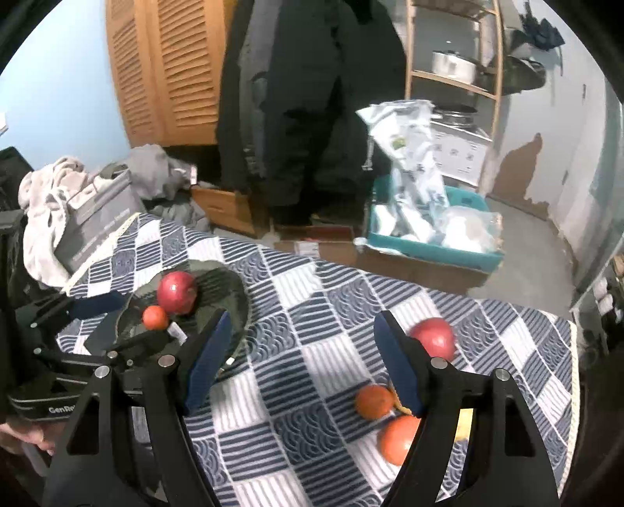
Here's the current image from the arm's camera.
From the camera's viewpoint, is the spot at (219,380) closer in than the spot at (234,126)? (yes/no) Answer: yes
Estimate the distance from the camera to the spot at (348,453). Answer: 21 cm
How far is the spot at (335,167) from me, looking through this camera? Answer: 62 cm
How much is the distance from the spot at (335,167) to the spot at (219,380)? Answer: 57 cm
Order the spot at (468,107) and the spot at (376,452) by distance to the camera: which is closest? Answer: the spot at (376,452)
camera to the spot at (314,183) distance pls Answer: 68 cm
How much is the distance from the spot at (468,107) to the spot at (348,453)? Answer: 99 cm
